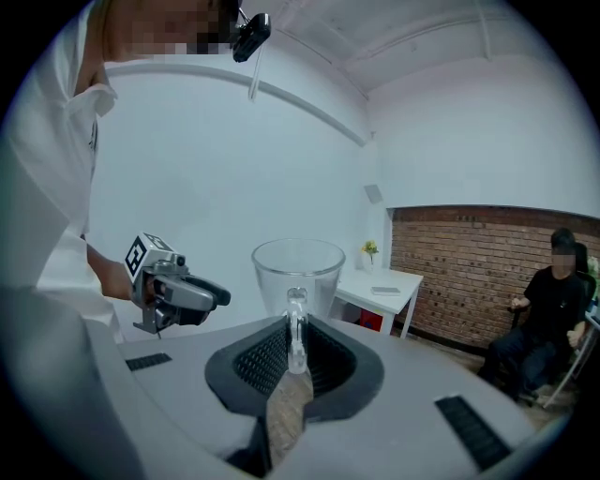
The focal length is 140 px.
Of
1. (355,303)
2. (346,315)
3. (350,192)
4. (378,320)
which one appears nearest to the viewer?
(355,303)

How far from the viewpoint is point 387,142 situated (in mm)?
1258

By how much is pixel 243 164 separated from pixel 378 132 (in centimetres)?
165.6

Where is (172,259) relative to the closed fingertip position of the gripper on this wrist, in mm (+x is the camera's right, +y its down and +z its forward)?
(-218, -20, 93)

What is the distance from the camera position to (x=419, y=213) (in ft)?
3.930

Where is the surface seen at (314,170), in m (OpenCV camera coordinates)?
(0.113, -0.519, 0.977)

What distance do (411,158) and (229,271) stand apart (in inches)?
72.73

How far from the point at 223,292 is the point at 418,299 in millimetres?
1802

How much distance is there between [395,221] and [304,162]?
4.011ft

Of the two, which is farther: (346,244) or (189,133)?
(346,244)

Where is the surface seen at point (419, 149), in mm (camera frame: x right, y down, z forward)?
(1196, -905, 1004)

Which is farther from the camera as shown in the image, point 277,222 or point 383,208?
point 383,208

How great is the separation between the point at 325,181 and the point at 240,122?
71.6cm

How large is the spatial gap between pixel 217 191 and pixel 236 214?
0.150 m

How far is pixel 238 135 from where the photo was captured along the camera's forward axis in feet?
2.148

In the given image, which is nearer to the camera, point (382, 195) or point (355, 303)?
point (355, 303)

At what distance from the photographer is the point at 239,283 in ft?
2.380

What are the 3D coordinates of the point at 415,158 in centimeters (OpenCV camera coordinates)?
(116.4, -81.5, 105.7)

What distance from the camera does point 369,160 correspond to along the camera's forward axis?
1276mm

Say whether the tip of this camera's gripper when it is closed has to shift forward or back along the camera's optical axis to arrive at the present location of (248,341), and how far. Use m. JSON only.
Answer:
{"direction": "back", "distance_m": 0.040}

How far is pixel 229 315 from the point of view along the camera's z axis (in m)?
0.694

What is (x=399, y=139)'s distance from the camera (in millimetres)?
1141

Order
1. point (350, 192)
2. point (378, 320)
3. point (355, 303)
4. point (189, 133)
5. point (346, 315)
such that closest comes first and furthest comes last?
point (189, 133) < point (355, 303) < point (378, 320) < point (350, 192) < point (346, 315)

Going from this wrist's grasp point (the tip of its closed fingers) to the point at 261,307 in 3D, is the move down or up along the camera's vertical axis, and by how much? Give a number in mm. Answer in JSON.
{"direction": "down", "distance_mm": 356}

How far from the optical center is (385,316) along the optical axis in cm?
65.7

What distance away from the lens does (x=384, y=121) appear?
4.017ft

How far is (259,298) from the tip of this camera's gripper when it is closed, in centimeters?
78.7
